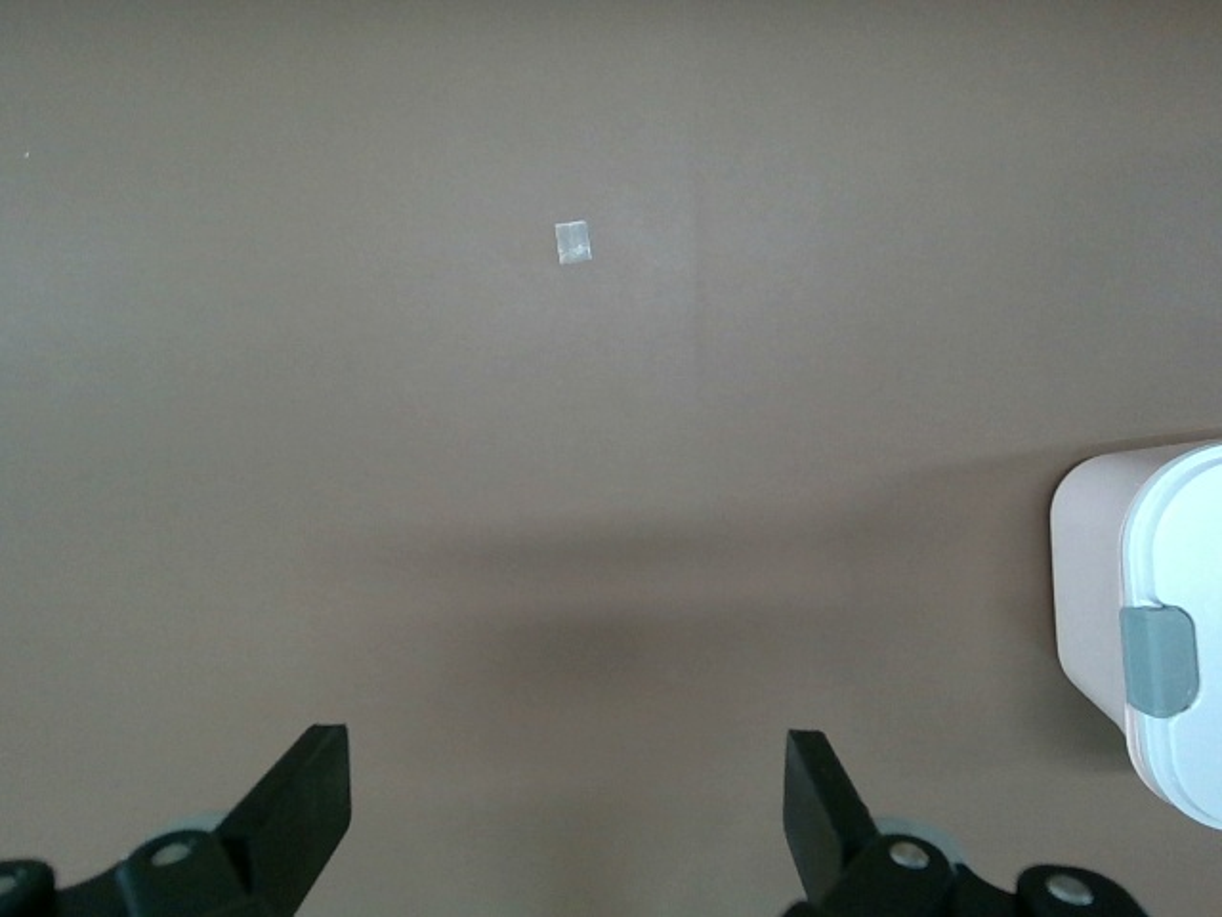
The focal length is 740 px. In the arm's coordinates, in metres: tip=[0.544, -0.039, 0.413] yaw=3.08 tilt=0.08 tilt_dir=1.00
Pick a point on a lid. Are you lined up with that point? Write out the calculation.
Lid: pixel (1173, 530)
Spot straight below the gripper: (625, 461)
Offset right in the image ≈ 0.318 m
Offset up in the image ≈ -0.021 m
Image right, in the arm's axes = (cos(yaw), sin(yaw)) = (cos(3.08), sin(3.08)) = (-0.998, 0.062)
Image up, in the arm's axes = (-sin(yaw), cos(yaw)) = (-0.062, -0.998)
Move = offset right × image right + offset up × image up = 0.318 × (-0.998, 0.062) + (-0.021) × (-0.062, -0.998) = (-0.316, 0.041) m
Target = tip + move = (0.544, -0.039) + (-0.316, 0.041) = (0.228, 0.002) m
Distance to move = √((-0.316)² + 0.041²) = 0.319 m
Lined up (within 0.02 m)? 0.319 ≥ 0.02, so no
